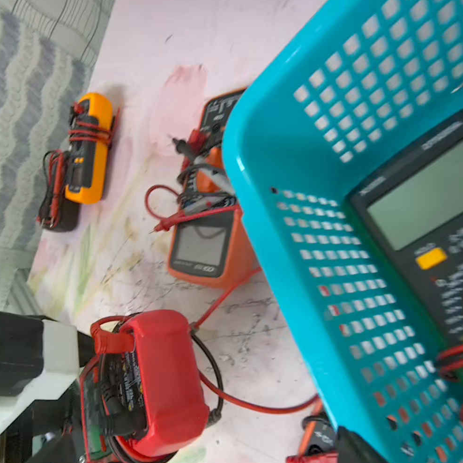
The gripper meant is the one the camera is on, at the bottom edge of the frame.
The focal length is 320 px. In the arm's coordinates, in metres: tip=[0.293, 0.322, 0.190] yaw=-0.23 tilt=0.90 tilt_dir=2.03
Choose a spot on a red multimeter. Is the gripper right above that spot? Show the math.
Red multimeter: pixel (168, 380)
Going straight down, the gripper lands at: (350, 384)
Error right in the picture ≈ -0.069 m
Error up in the picture ≈ 0.008 m
Picture right, in the arm's axes = (cos(yaw), sin(yaw)) = (cos(-0.23), sin(-0.23)) = (0.974, -0.228)
Picture up, in the arm's axes = (-sin(yaw), cos(yaw)) = (0.228, 0.974)
Move = error right × picture right + error up × picture up = -0.069 × (0.974, -0.228) + 0.008 × (0.228, 0.974) = (-0.065, 0.024) m
Goal = tip + move = (0.293, 0.322) + (-0.065, 0.024) = (0.228, 0.346) m
Length of the move = √((-0.065)² + 0.024²) = 0.069 m
Lined up (within 0.02 m)? 0.069 ≥ 0.02, so no
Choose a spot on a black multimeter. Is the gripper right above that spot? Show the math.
Black multimeter: pixel (440, 191)
Going straight down, the gripper lands at: (350, 384)
Error right in the picture ≈ 0.065 m
Error up in the picture ≈ 0.111 m
Picture right, in the arm's axes = (cos(yaw), sin(yaw)) = (cos(-0.23), sin(-0.23)) = (0.974, -0.228)
Picture up, in the arm's axes = (-sin(yaw), cos(yaw)) = (0.228, 0.974)
Move = error right × picture right + error up × picture up = 0.065 × (0.974, -0.228) + 0.111 × (0.228, 0.974) = (0.089, 0.093) m
Goal = tip + move = (0.293, 0.322) + (0.089, 0.093) = (0.382, 0.415) m
Length of the move = √(0.089² + 0.093²) = 0.129 m
Lined up (within 0.02 m)? 0.129 ≥ 0.02, so no
